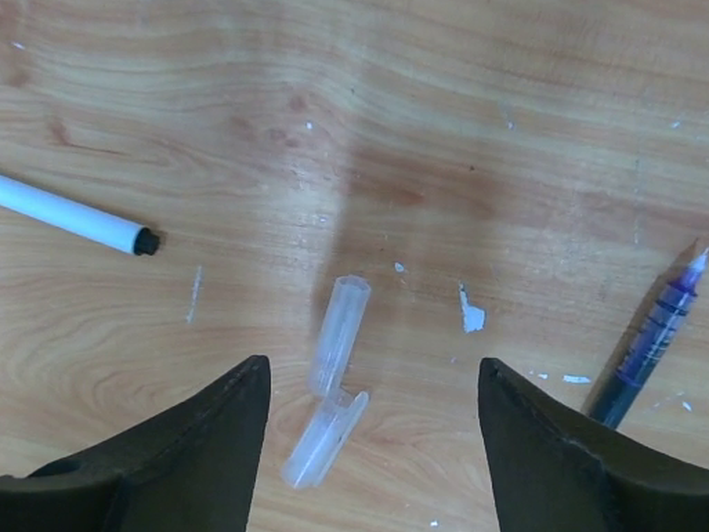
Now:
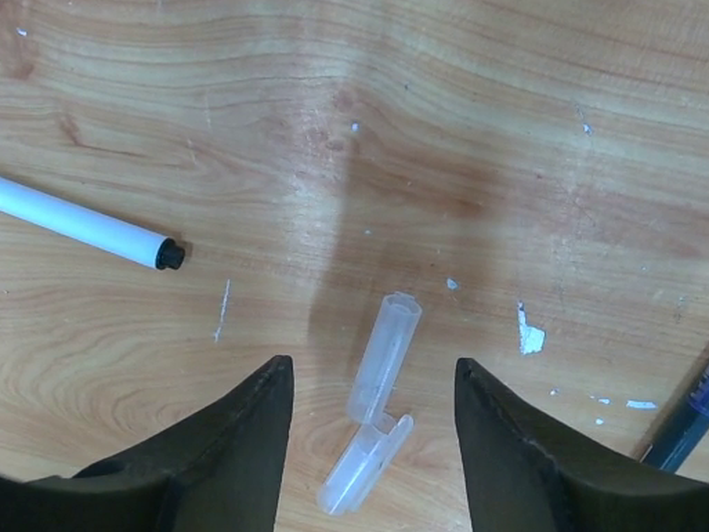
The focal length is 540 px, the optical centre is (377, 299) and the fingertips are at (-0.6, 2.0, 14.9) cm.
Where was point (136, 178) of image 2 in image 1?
[117, 174]
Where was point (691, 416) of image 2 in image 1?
[619, 387]
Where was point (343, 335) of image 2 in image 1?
[302, 316]
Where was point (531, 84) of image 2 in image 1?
[461, 87]
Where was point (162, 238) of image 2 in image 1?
[139, 227]
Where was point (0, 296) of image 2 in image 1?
out of view
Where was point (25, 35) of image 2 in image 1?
[21, 47]
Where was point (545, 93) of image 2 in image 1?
[473, 95]
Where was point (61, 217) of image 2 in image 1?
[48, 208]
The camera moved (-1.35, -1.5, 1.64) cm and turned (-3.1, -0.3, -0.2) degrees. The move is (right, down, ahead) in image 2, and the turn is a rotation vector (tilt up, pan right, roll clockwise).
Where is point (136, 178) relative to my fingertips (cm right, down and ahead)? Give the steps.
Match in image 1: (117, 174)
Lens distortion: small
With the camera's turn undone = (117, 174) rotated by (3.1, 0.3, 0.2) degrees = (117, 142)
Shift in y = 142 - 178 = -36 px
Pixels from centre = 142 - 299 = -157 px
Depth = (focal length * move down - pixels from centre * move ahead) / shift = (540 * (-1.5) - (-157) * 1.64) / (-36) = (-810 - (-257.48)) / (-36) = -552.52 / (-36) = 15.3 cm
Right of the camera = (x - centre x) * depth / focal length = (136 - 377) * 15.3 / 540 = -6.8 cm
Down from the camera = (y - centre y) * depth / focal length = (178 - 299) * 15.3 / 540 = -3.4 cm
From the fingertips = (right, down, depth) - fingertips = (-6.8, -3.4, 15.3) - (-0.6, 2.0, 14.9) = (-6.2, -5.4, 0.4) cm
Would closing now pinch that exact spot? no
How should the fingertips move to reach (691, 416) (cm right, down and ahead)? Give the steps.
Match in image 1: (619, 387)
Lens distortion: small
With the camera's turn undone = (619, 387) rotated by (3.1, 0.3, 0.2) degrees = (620, 358)
Shift in x = 620 - 691 = -71 px
Pixels from centre = 620 - 377 = 243 px
Depth = (focal length * move right - pixels from centre * move ahead) / shift = (540 * (-1.35) - 243 * 1.64) / (-71) = (-729 - 398.52) / (-71) = -1127.52 / (-71) = 15.9 cm
Right of the camera ~ 9.4 cm
Down from the camera ~ 3.5 cm
From the fingertips = (right, down, depth) - fingertips = (9.4, 3.5, 15.9) - (-0.6, 2.0, 14.9) = (10.0, 1.5, 1.0) cm
Would closing now pinch that exact spot? no
